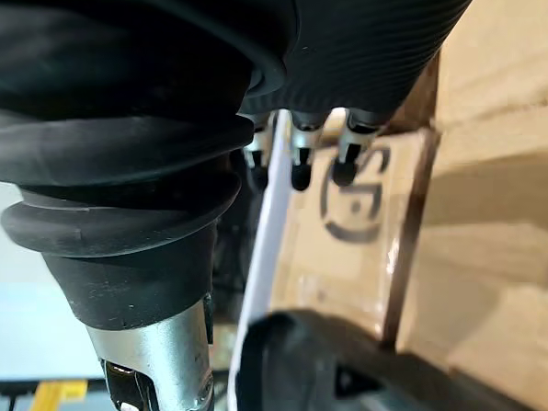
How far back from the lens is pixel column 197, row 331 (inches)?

Approx. 3.0 inches

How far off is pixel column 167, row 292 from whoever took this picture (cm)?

Approx. 6.6 centimeters

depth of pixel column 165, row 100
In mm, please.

Approx. 48 millimeters

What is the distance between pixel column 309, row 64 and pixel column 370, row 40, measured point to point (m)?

Approx. 0.015 meters

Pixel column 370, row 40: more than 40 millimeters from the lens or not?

Yes

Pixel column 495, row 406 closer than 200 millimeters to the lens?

Yes

